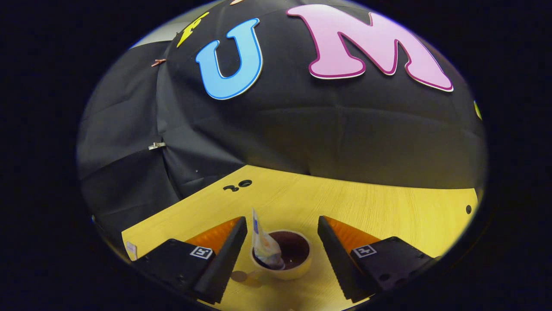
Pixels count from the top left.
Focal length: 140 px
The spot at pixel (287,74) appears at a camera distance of 27.3 cm.
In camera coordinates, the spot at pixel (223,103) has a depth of 44.2 cm.
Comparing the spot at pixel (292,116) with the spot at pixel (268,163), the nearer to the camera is the spot at pixel (292,116).
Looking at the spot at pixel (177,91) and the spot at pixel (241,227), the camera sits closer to the spot at pixel (241,227).
